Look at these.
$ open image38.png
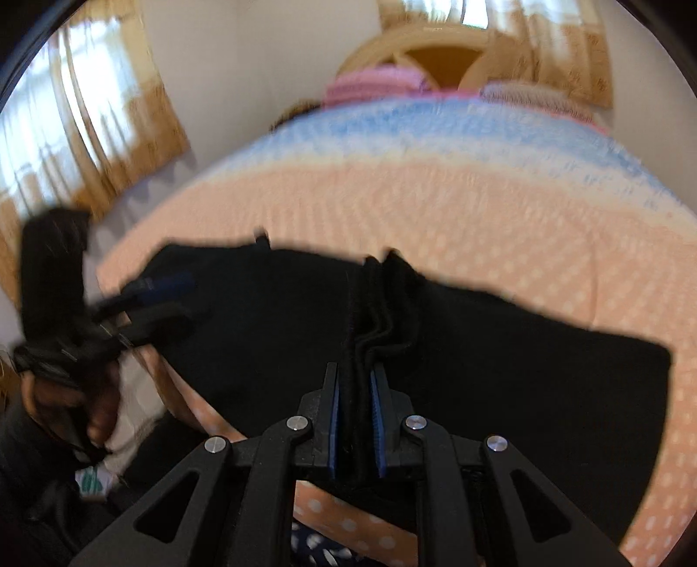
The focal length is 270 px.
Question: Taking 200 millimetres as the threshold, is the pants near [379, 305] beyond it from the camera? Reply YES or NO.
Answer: NO

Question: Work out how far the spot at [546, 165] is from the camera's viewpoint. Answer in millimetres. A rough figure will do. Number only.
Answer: 331

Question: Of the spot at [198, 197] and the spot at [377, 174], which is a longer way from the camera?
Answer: spot at [198, 197]

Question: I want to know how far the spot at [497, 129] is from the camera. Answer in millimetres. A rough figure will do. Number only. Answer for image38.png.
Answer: 502

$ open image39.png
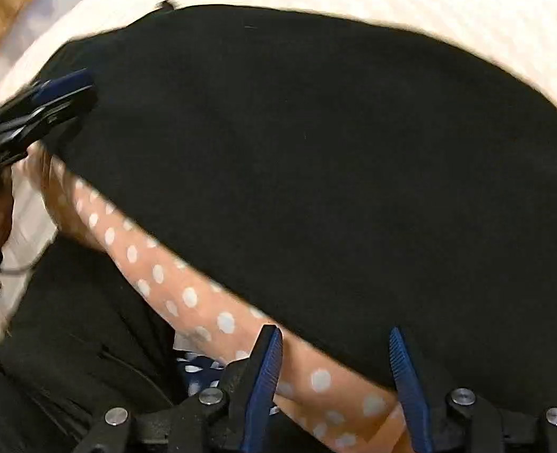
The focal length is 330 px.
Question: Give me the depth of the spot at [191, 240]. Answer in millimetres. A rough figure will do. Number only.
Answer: 146

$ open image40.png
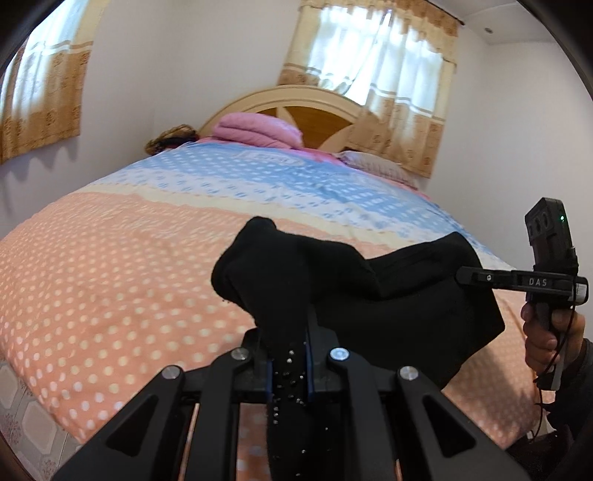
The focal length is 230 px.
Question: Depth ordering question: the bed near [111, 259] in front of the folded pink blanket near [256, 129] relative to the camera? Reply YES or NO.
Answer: YES

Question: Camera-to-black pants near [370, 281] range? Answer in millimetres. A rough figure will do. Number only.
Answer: 150

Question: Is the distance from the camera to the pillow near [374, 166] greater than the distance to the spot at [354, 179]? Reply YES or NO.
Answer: YES

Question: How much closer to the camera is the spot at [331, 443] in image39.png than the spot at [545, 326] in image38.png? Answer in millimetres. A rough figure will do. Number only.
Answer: 22

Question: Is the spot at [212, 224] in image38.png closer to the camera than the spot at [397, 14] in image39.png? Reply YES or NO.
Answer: NO

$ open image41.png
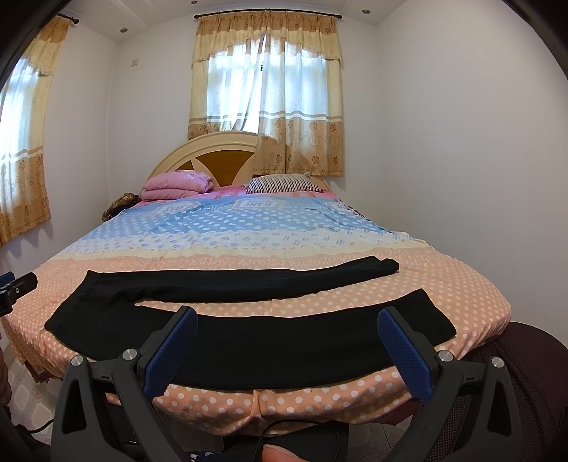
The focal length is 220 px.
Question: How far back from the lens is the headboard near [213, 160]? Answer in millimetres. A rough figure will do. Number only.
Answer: 1881

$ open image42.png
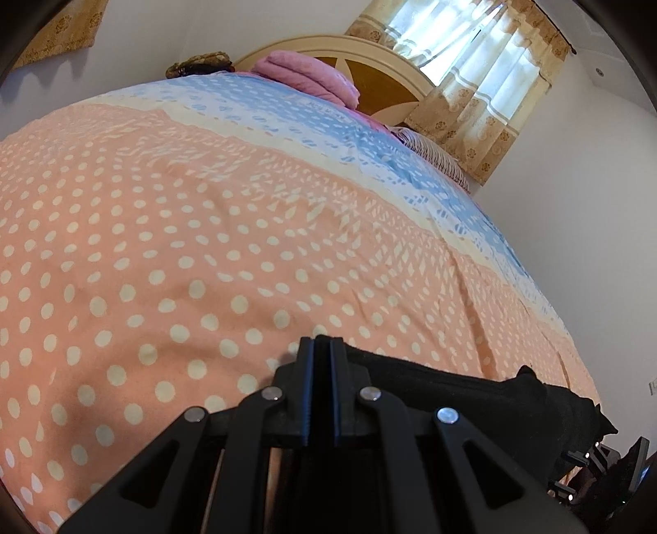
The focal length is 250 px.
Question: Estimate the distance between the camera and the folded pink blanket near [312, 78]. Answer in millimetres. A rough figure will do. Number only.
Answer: 984

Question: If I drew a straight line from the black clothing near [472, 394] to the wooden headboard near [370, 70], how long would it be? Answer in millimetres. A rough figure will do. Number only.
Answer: 1828

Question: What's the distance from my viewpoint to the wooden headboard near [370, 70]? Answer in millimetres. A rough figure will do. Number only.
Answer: 1204

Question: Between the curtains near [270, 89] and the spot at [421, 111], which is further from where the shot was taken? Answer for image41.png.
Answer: curtains near [270, 89]

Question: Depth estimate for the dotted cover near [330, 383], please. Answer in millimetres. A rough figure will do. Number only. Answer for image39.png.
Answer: 111

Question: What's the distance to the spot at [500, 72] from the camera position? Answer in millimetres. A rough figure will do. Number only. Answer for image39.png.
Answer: 125

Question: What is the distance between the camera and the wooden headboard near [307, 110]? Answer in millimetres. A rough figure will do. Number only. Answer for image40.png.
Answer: 1552

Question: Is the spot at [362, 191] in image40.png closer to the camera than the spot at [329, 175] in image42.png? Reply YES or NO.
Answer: NO

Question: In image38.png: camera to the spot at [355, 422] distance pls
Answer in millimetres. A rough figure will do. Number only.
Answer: 97

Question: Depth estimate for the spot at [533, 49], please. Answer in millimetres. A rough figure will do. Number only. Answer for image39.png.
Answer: 134

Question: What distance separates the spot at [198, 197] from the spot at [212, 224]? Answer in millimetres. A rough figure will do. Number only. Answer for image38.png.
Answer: 271

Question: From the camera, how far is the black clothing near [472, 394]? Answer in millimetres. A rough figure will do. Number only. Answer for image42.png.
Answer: 138

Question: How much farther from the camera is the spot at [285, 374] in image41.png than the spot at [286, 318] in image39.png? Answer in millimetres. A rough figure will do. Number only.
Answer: 139

